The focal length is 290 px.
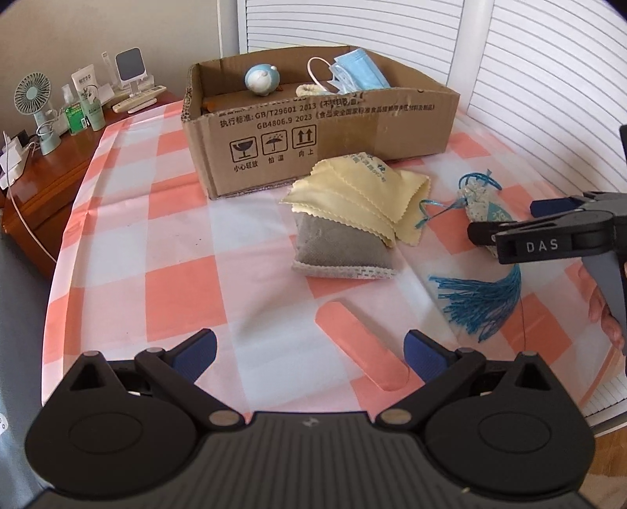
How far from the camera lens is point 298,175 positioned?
0.241 meters

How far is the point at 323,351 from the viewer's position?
15.8 cm

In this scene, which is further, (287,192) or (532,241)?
(287,192)

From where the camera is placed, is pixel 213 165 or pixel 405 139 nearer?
pixel 213 165

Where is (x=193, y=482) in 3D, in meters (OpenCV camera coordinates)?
(-0.020, 0.038, 0.037)

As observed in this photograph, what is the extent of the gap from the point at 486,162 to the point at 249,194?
271 mm

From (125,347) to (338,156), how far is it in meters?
0.220

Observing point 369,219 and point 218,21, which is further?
point 218,21

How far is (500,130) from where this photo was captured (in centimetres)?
38.4

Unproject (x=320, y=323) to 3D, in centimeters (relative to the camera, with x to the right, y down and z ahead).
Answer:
(0.6, 3.6, 16.8)

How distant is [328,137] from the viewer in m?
0.220

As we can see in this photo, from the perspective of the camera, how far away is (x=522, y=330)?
161 mm

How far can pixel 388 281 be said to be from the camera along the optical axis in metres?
0.186

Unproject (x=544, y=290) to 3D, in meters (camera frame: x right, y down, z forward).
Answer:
(0.190, 0.023, 0.181)

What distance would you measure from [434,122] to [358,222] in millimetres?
144

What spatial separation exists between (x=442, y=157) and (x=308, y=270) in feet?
0.708

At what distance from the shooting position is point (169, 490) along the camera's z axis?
34 mm

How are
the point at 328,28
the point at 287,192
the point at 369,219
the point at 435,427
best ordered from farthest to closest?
the point at 328,28 > the point at 287,192 > the point at 369,219 > the point at 435,427

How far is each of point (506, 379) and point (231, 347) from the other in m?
0.139

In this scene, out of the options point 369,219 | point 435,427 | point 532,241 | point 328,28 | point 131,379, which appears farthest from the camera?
point 328,28

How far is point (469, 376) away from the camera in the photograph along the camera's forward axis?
7.1 cm

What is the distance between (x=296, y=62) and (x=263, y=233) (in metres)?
0.316

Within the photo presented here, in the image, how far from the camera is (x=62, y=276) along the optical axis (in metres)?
0.178
